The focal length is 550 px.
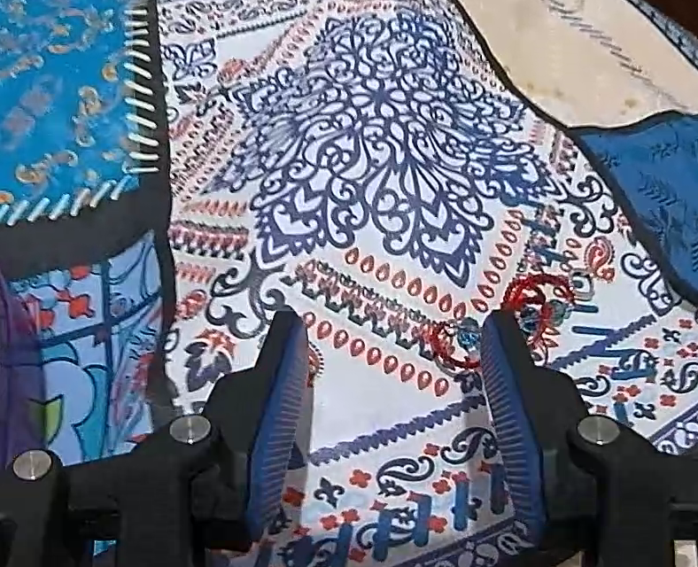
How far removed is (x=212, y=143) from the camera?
21.6 cm

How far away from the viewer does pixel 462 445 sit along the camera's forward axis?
13.7cm

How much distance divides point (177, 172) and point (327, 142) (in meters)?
0.071

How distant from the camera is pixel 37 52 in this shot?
0.774 feet

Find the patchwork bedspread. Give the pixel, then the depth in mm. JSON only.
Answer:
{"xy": [378, 114], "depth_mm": 184}

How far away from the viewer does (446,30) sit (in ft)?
0.741

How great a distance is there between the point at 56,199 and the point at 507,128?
193 millimetres

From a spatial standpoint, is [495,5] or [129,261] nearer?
[129,261]

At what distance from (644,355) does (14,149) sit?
26.8 centimetres

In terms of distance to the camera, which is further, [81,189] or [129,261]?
[81,189]

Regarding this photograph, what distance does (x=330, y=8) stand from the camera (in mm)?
235

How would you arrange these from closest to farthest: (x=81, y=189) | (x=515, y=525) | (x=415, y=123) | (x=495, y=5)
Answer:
(x=515, y=525) → (x=415, y=123) → (x=81, y=189) → (x=495, y=5)

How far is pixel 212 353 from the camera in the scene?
145 millimetres

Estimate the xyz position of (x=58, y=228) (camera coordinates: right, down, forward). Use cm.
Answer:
(-12.0, -1.8, 20.2)

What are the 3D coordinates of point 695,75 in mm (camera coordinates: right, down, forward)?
(222, -126, 278)

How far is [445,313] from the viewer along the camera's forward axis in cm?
15.8

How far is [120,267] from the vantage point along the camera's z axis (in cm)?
19.2
